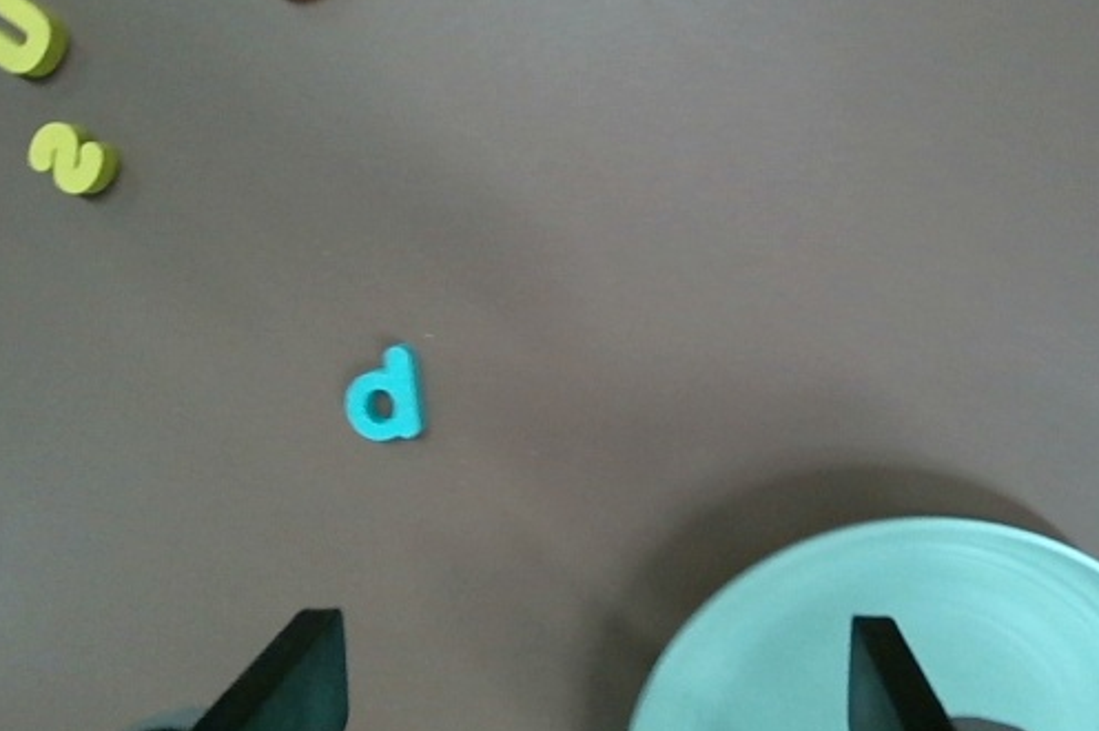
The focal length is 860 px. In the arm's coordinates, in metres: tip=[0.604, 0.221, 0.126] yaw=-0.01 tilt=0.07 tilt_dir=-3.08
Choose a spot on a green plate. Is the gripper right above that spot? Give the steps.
Green plate: at (1033, 639)
Spot straight below the gripper: (652, 449)
Gap right in the picture ~ 0.129 m
Gap up in the picture ~ -0.064 m
Picture right, in the arm's axes = (cos(yaw), sin(yaw)) = (cos(-0.01), sin(-0.01)) = (1.000, -0.010)
Picture up, in the arm's axes = (-sin(yaw), cos(yaw)) = (0.010, 1.000)
Move = gap right * picture right + gap up * picture up = 0.129 * (1.000, -0.010) + (-0.064) * (0.010, 1.000) = (0.128, -0.065) m
Target = tip + move = (0.604, 0.221) + (0.128, -0.065) = (0.732, 0.156) m
Distance to move = sqrt(0.128**2 + (-0.065)**2) = 0.144 m
Lined up (within 0.02 m)? 0.144 >= 0.02, so no
